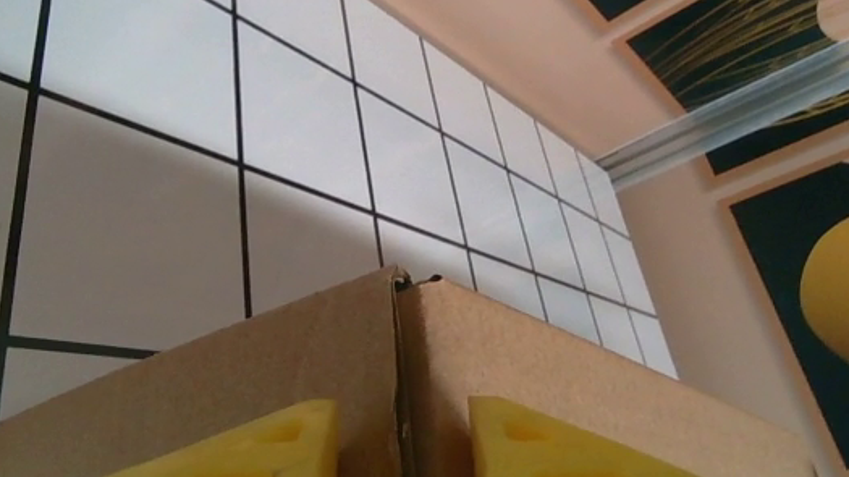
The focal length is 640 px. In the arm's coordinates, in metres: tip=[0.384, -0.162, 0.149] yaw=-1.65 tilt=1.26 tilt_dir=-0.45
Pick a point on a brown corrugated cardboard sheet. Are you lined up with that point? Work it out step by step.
Brown corrugated cardboard sheet: pixel (330, 343)
Going straight down, the gripper lands at: (392, 433)
Error right in the image ~ -0.005 m
Error up in the image ~ 0.016 m
Image right, in the arm's axes = (cos(yaw), sin(yaw)) = (cos(-1.65), sin(-1.65)) = (-0.079, -0.997)
Image up, in the arm's axes = (-sin(yaw), cos(yaw)) = (0.997, -0.079)
Move = error right * image right + error up * image up = -0.005 * (-0.079, -0.997) + 0.016 * (0.997, -0.079) = (0.016, 0.004) m
Goal = tip + move = (0.384, -0.162) + (0.016, 0.004) = (0.400, -0.158) m
Distance to move = sqrt(0.016**2 + 0.004**2) = 0.016 m
Lined up (within 0.02 m)? 0.016 < 0.02, so yes
